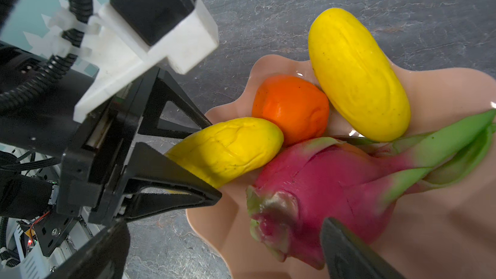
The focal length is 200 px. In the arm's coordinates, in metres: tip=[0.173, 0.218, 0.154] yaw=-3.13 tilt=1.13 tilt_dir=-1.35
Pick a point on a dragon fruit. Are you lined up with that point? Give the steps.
Dragon fruit: at (326, 188)
Going straight down, the gripper lands at: (263, 246)
Offset right in the image ≈ 0.050 m
Offset up in the image ≈ 0.027 m
Image right, in the arm's axes = (cos(yaw), sin(yaw)) = (cos(-3.13), sin(-3.13)) = (-1.000, -0.012)
Image up, in the arm's axes = (-sin(yaw), cos(yaw)) = (0.012, -1.000)
Move = offset right * image right + offset up * image up = 0.050 * (-1.000, -0.012) + 0.027 * (0.012, -1.000) = (-0.050, -0.028) m
Target = tip + move = (0.173, 0.218) + (-0.050, -0.028) = (0.123, 0.190) m
Distance to move = sqrt((-0.050)^2 + (-0.028)^2) = 0.057 m
Lined up (within 0.02 m)? 0.057 >= 0.02, so no
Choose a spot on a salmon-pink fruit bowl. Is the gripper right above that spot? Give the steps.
Salmon-pink fruit bowl: at (457, 226)
Going straight down, the gripper lands at: (263, 246)
Offset right in the image ≈ 0.132 m
Offset up in the image ≈ 0.008 m
Image right, in the arm's axes = (cos(yaw), sin(yaw)) = (cos(-3.13), sin(-3.13)) = (-1.000, -0.012)
Image up, in the arm's axes = (-sin(yaw), cos(yaw)) = (0.012, -1.000)
Move = offset right * image right + offset up * image up = 0.132 * (-1.000, -0.012) + 0.008 * (0.012, -1.000) = (-0.132, -0.010) m
Target = tip + move = (0.173, 0.218) + (-0.132, -0.010) = (0.041, 0.208) m
Distance to move = sqrt((-0.132)^2 + (-0.010)^2) = 0.132 m
Lined up (within 0.02 m)? 0.132 >= 0.02, so no
